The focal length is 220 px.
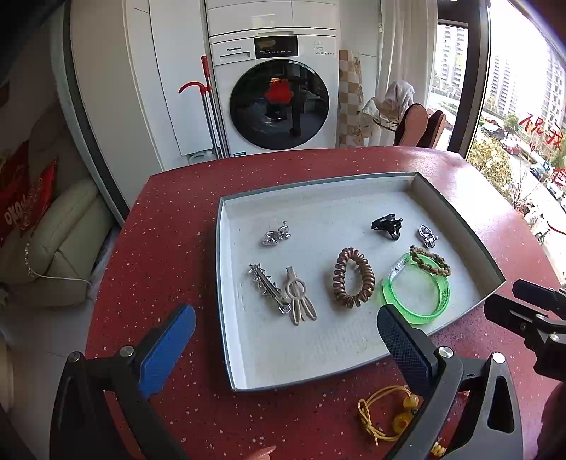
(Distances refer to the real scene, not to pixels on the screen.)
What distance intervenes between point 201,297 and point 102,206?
1.03 metres

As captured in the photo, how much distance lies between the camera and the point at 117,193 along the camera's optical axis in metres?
0.78

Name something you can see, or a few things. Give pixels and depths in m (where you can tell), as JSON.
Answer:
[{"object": "washing machine", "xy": [272, 88], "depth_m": 0.850}, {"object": "beige hair clip", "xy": [299, 301], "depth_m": 0.193}, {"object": "braided bracelet", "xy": [429, 260]}]

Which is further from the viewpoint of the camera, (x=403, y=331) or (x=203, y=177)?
(x=203, y=177)

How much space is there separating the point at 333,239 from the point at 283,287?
0.265 feet

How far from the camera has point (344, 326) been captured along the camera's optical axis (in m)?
0.18

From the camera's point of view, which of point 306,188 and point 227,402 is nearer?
point 227,402

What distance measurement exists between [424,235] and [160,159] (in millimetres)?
922

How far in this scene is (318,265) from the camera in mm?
219

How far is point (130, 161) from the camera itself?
69.5 cm

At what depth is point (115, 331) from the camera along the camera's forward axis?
17.7 centimetres

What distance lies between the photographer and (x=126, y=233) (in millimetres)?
279

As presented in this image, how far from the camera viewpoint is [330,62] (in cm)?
77.7

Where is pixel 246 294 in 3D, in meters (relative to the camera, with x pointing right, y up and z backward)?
(-0.038, -0.050, -0.204)

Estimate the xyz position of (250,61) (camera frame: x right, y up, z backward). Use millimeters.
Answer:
(-155, 811, -726)

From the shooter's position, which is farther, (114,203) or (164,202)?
(114,203)

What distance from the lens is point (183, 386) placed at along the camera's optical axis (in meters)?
0.15

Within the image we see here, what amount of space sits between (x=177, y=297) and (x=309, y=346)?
14.3 cm
